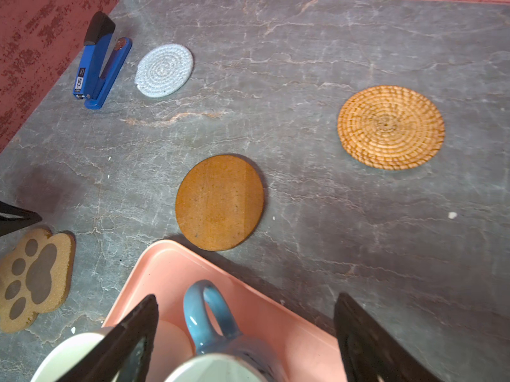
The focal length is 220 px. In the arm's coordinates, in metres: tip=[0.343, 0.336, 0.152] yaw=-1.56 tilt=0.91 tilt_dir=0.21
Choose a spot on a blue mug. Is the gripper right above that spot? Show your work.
Blue mug: pixel (247, 350)
Going straight down, the gripper lands at: (274, 295)
Offset right in the picture ≈ -0.009 m
Offset up in the picture ≈ -0.026 m
Picture right, in the arm's axes = (cos(yaw), sin(yaw)) = (cos(-1.56), sin(-1.56)) = (0.011, -1.000)
Picture up, in the arm's axes = (-sin(yaw), cos(yaw)) = (1.000, 0.011)
Move = offset right × picture right + offset up × picture up = -0.009 × (0.011, -1.000) + (-0.026) × (1.000, 0.011) = (-0.026, 0.009) m
Target = tip + move = (0.343, 0.336) + (-0.026, 0.009) = (0.317, 0.345) m
Distance to move = √((-0.026)² + 0.009²) = 0.028 m
Lined up (within 0.02 m)? 0.028 ≥ 0.02, so no
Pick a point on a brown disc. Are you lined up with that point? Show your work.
Brown disc: pixel (220, 195)
Going straight down, the gripper lands at: (274, 295)
Offset right in the picture ≈ -0.057 m
Offset up in the picture ≈ 0.100 m
Picture right, in the arm's axes = (cos(yaw), sin(yaw)) = (cos(-1.56), sin(-1.56)) = (0.011, -1.000)
Picture up, in the arm's axes = (-sin(yaw), cos(yaw)) = (1.000, 0.011)
Move = offset right × picture right + offset up × picture up = -0.057 × (0.011, -1.000) + 0.100 × (1.000, 0.011) = (0.099, 0.058) m
Target = tip + move = (0.343, 0.336) + (0.099, 0.058) = (0.442, 0.394) m
Distance to move = √(0.099² + 0.058²) = 0.115 m
Lined up (within 0.02 m)? 0.115 ≥ 0.02, so no
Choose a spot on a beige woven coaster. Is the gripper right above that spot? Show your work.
Beige woven coaster: pixel (390, 121)
Going straight down, the gripper lands at: (274, 295)
Offset right in the picture ≈ 0.144 m
Offset up in the picture ≈ 0.168 m
Picture right, in the arm's axes = (cos(yaw), sin(yaw)) = (cos(-1.56), sin(-1.56)) = (0.011, -1.000)
Picture up, in the arm's axes = (-sin(yaw), cos(yaw)) = (1.000, 0.011)
Move = offset right × picture right + offset up × picture up = 0.144 × (0.011, -1.000) + 0.168 × (1.000, 0.011) = (0.170, -0.142) m
Target = tip + move = (0.343, 0.336) + (0.170, -0.142) = (0.513, 0.194) m
Distance to move = √(0.170² + (-0.142)²) = 0.222 m
Lined up (within 0.02 m)? 0.222 ≥ 0.02, so no
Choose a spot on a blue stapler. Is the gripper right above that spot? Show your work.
Blue stapler: pixel (92, 84)
Going straight down, the gripper lands at: (274, 295)
Offset right in the picture ≈ -0.278 m
Offset up in the picture ≈ 0.298 m
Picture right, in the arm's axes = (cos(yaw), sin(yaw)) = (cos(-1.56), sin(-1.56)) = (0.011, -1.000)
Picture up, in the arm's axes = (-sin(yaw), cos(yaw)) = (1.000, 0.011)
Move = offset right × picture right + offset up × picture up = -0.278 × (0.011, -1.000) + 0.298 × (1.000, 0.011) = (0.295, 0.281) m
Target = tip + move = (0.343, 0.336) + (0.295, 0.281) = (0.638, 0.617) m
Distance to move = √(0.295² + 0.281²) = 0.407 m
Lined up (within 0.02 m)? 0.407 ≥ 0.02, so no
